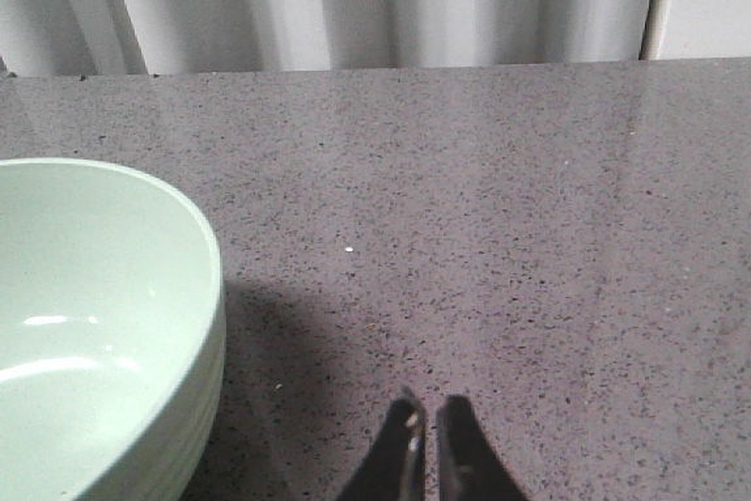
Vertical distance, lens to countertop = 23.2 cm.
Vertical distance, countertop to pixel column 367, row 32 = 2.0 cm.
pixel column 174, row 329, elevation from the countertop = 3.4 cm.
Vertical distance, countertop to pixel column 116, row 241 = 6.3 cm.
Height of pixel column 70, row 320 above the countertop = 2.5 cm.
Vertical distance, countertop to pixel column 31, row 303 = 3.5 cm.
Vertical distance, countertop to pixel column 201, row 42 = 1.8 cm.
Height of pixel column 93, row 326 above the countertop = 2.2 cm.
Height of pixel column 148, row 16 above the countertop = 4.5 cm.
